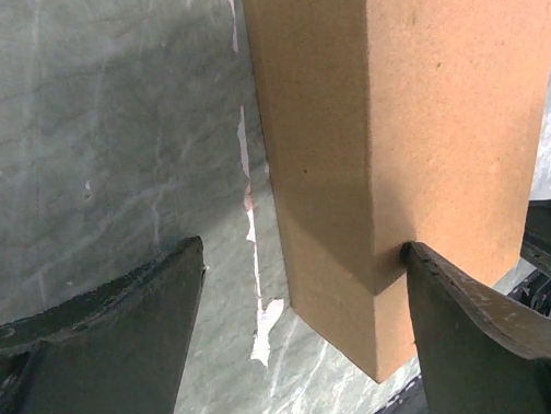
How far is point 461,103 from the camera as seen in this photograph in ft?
0.430

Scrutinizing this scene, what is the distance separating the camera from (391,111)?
11.5 centimetres

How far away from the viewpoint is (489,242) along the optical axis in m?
0.177

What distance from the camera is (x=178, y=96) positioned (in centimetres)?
13.4

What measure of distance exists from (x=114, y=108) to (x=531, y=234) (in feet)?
0.605

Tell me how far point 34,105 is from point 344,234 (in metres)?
0.088

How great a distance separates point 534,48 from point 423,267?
3.34 inches

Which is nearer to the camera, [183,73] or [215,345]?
[183,73]

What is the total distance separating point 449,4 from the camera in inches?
4.41

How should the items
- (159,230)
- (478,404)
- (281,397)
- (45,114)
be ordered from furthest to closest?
(281,397) → (159,230) → (45,114) → (478,404)

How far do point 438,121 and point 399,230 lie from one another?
0.110ft

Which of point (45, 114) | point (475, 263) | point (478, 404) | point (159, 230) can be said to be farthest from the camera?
point (475, 263)

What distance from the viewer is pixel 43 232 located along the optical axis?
126 millimetres

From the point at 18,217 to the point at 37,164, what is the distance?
0.55 inches

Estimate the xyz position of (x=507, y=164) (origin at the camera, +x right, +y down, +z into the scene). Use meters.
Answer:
(0.084, -0.015, 0.162)

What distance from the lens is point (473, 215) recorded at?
6.33 inches

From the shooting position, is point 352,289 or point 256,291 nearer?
point 352,289

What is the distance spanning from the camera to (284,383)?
8.68 inches

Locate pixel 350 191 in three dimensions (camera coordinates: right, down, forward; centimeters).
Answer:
(2.1, -0.4, 13.0)

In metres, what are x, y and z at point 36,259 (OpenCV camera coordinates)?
(-0.061, 0.013, 0.128)

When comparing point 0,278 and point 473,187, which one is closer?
point 0,278

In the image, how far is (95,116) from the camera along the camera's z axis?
12.3cm

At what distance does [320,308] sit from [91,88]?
0.358 feet
